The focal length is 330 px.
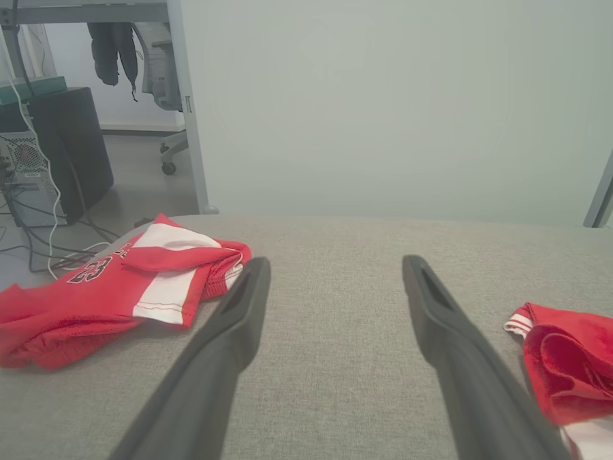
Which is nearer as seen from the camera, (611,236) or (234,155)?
(611,236)

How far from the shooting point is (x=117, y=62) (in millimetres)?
2037

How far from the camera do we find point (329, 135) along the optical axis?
78.2 centimetres

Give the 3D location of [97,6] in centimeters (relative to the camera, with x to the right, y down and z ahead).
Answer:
(-49.4, -53.1, 84.0)

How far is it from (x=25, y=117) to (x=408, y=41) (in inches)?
48.90

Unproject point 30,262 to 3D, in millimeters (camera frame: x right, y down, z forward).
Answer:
(-900, 106, 1161)

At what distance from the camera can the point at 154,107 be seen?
2831mm

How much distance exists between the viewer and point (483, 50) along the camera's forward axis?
657mm

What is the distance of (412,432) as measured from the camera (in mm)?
210

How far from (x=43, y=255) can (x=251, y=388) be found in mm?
1259

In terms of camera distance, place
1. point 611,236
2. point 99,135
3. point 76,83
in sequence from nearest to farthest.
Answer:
point 611,236, point 99,135, point 76,83

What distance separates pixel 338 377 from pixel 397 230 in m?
0.268

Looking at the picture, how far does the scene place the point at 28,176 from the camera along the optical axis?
1.282m

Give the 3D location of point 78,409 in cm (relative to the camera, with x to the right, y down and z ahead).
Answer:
(-16.1, 12.7, 24.4)

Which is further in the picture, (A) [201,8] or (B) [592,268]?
(A) [201,8]

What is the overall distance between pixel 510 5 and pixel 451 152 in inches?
11.90

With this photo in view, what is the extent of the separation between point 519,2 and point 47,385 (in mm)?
901

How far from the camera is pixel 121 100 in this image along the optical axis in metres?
2.851

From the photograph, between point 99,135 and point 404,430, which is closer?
point 404,430

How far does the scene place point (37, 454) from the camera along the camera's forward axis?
21.8 cm

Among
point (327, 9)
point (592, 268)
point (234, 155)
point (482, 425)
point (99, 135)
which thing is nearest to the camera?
point (482, 425)

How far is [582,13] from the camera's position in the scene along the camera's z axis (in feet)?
1.963

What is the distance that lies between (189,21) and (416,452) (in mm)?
833
